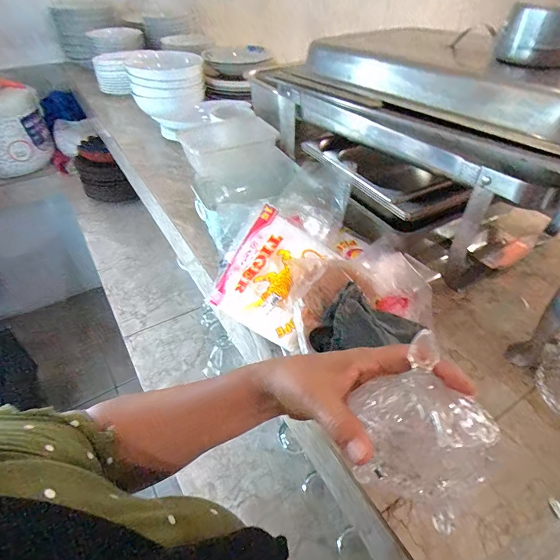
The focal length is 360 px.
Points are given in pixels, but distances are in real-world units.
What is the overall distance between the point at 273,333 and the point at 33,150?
1.397 metres

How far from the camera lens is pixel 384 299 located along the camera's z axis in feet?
1.504

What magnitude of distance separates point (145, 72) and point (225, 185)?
48.1cm

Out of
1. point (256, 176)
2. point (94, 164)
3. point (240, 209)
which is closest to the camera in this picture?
point (240, 209)

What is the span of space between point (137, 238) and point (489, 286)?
0.941 meters

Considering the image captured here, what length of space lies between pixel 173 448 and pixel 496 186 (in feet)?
1.432

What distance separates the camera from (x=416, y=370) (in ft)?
0.829

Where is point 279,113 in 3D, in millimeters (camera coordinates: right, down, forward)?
(-1, -350, 764)

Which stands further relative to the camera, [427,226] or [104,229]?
[104,229]

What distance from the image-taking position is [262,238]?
19.47 inches

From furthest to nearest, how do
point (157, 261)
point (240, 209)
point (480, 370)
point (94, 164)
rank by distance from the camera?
point (94, 164) > point (157, 261) > point (240, 209) > point (480, 370)

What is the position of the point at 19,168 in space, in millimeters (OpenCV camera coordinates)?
(-1009, -431, 1408)

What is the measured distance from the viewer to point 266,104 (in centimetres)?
75.9

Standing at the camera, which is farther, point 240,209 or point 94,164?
point 94,164

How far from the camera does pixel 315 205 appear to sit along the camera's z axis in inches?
22.20

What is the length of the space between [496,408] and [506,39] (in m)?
0.448

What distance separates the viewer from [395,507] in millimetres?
328

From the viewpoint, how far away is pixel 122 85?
111.5 cm

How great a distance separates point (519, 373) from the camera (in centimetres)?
42.6

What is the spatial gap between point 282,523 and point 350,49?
82.8 cm

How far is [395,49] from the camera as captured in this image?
27.80 inches

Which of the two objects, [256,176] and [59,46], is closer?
[256,176]

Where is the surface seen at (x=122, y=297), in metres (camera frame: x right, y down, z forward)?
(-0.404, 0.044, 0.935)
